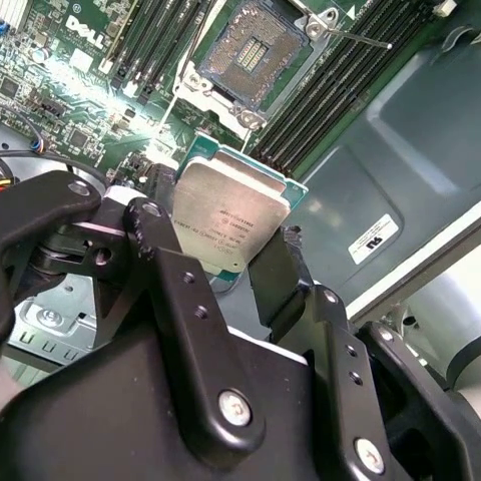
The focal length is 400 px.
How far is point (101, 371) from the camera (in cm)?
6.6
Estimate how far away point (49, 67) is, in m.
0.273
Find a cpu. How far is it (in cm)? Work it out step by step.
Location: (237, 201)
Opposite edges: (174, 185), (270, 236)
Apparent size = √((270 − 174)² + (236 − 185)²) = 109 px
Physical size ≈ 4.3 cm
Depth = focal length × physical size / apparent size = 400 × 4.3 / 109 = 15.8 cm
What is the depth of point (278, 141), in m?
0.299
